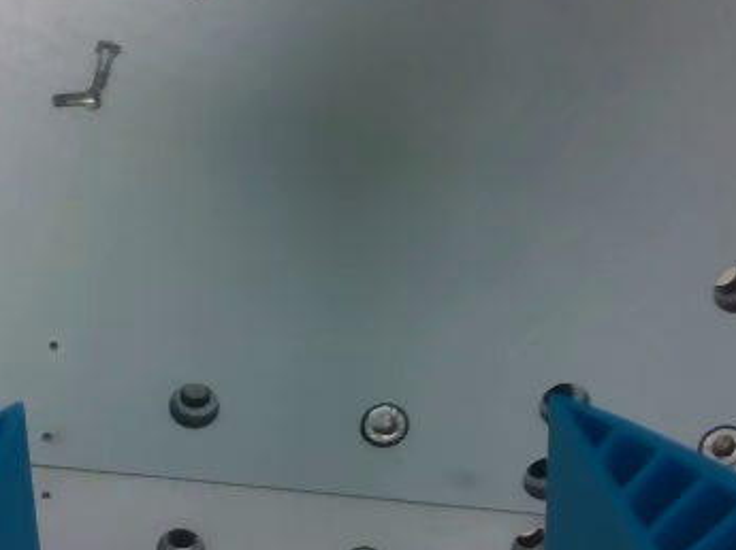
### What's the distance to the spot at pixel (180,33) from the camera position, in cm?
41.7 centimeters.

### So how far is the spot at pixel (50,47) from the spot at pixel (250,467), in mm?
164 millimeters.

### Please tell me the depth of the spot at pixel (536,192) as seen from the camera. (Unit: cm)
44.5 centimeters.

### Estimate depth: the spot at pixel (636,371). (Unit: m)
0.469 meters.

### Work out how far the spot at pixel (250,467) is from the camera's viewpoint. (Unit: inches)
18.4 inches.

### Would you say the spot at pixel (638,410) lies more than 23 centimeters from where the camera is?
Yep.

